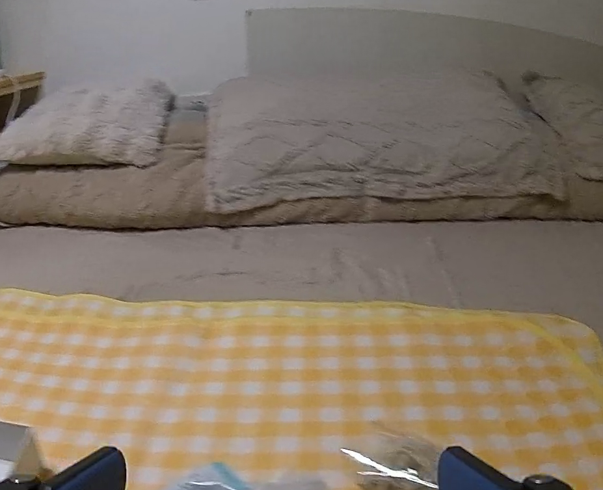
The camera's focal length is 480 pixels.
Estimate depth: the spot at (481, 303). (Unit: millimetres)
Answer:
602
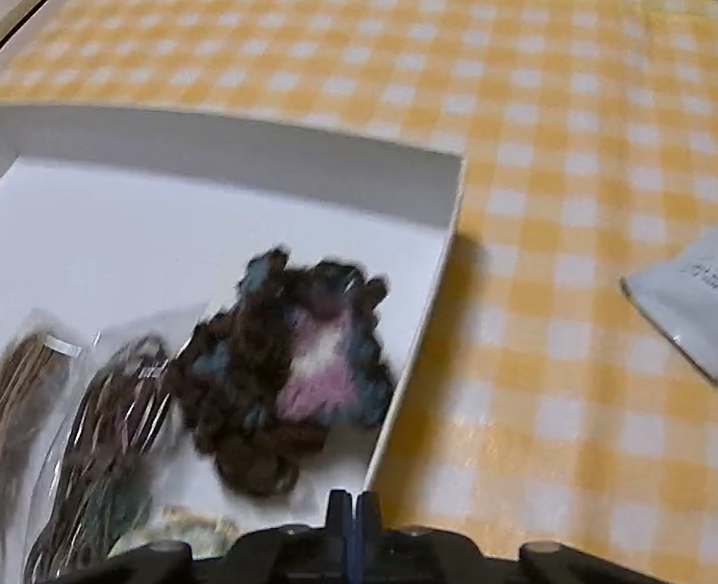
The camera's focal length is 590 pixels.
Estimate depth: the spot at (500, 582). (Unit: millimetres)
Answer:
72
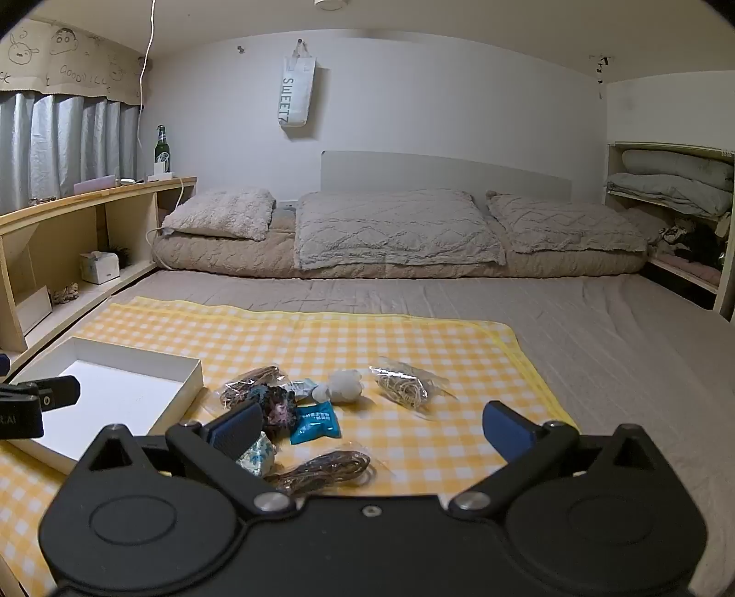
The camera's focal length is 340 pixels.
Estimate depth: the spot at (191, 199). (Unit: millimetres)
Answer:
1066
